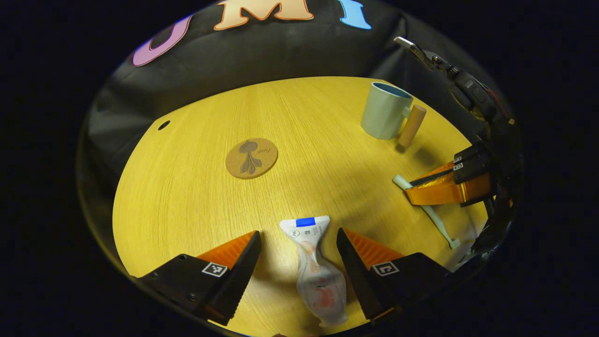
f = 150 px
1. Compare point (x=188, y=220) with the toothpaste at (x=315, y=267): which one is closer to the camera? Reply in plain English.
Going with the toothpaste at (x=315, y=267).
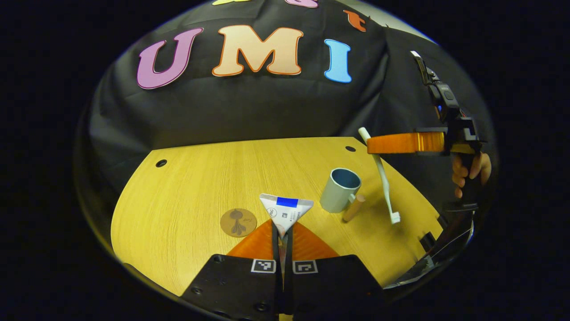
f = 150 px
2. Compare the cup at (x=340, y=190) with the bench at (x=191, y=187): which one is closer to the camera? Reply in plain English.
Going with the cup.
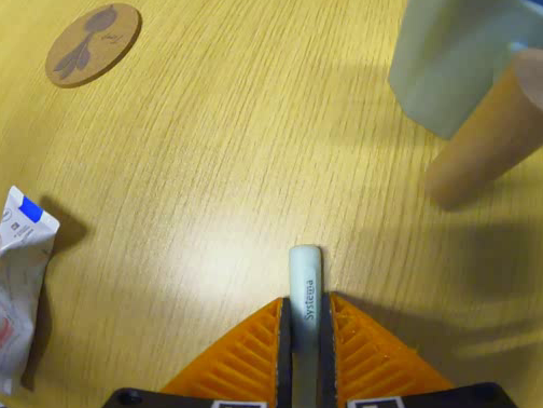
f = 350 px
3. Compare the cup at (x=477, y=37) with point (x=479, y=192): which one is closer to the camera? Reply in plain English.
Going with the cup at (x=477, y=37).
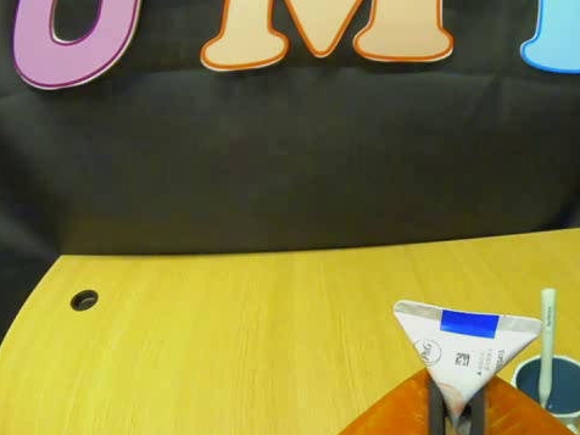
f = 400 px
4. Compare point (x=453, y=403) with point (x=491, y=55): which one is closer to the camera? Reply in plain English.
Going with point (x=453, y=403).
